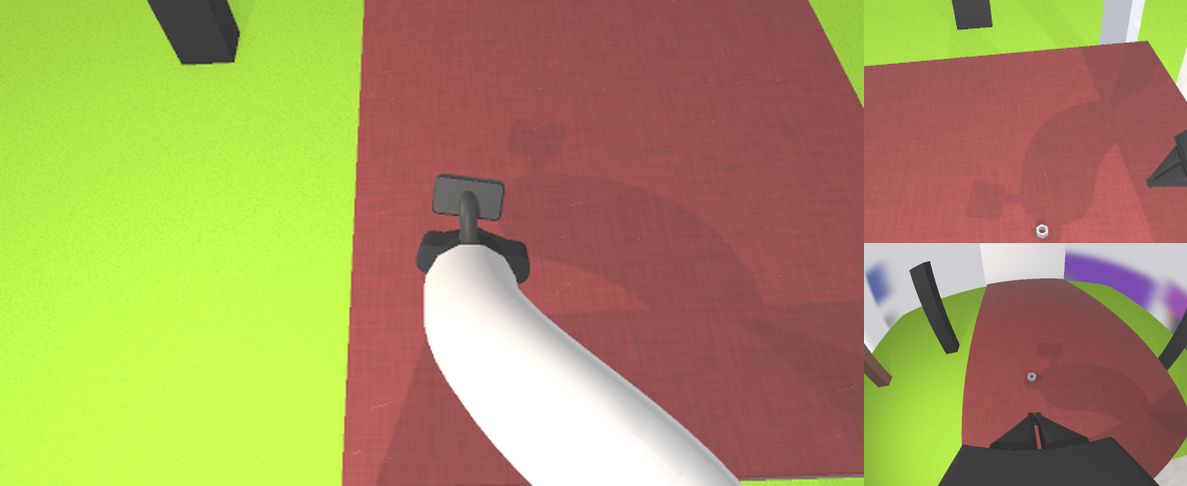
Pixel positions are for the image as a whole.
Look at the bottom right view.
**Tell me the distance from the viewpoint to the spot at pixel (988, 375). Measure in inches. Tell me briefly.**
In this image, the depth of the spot at pixel (988, 375) is roughly 13.6 inches.

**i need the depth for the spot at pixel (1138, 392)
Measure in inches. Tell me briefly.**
Along the camera's viewing axis, the spot at pixel (1138, 392) is 10.9 inches out.

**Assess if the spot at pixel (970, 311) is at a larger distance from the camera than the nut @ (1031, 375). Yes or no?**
Yes.

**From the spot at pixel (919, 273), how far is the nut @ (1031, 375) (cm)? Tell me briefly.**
The spot at pixel (919, 273) and the nut @ (1031, 375) are 147.0 centimeters apart.

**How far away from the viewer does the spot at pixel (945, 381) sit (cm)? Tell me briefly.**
The spot at pixel (945, 381) has a depth from the camera of 130.8 centimeters.

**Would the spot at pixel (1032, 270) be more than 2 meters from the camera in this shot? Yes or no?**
No.

